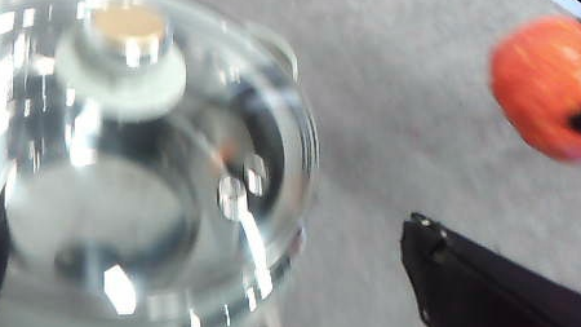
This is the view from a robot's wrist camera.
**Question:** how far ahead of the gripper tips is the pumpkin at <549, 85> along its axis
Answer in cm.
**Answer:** 21.0 centimetres

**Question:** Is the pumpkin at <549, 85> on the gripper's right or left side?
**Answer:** Right

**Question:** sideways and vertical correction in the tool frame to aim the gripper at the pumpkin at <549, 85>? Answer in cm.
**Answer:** 19.6 centimetres right; 3.0 centimetres down

